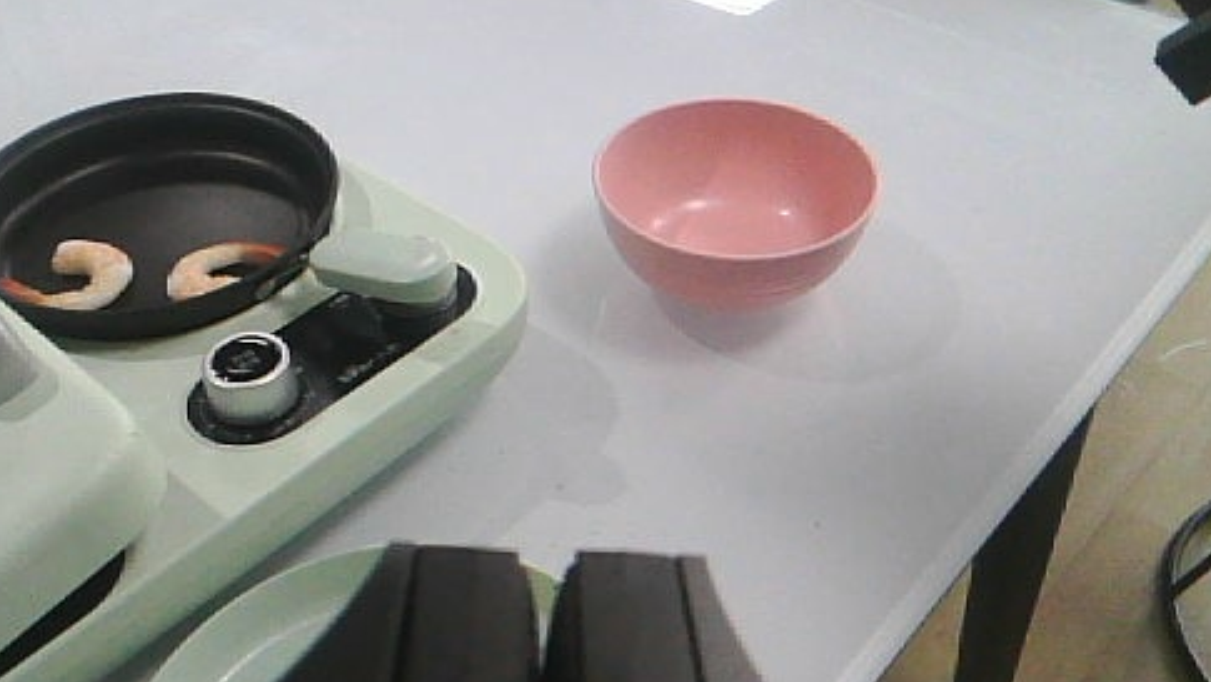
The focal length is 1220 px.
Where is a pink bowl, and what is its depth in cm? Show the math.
Position in the image: (737, 201)
Endpoints: (603, 204), (872, 204)
Span in pixels = 872 − 603 = 269 px
Real span ≈ 12.6 cm
Depth = focal length × real span ÷ span in pixels = 1220 × 12.6 ÷ 269 = 57.1 cm
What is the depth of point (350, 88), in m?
0.762
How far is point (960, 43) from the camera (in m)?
0.781
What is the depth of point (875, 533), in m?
0.493
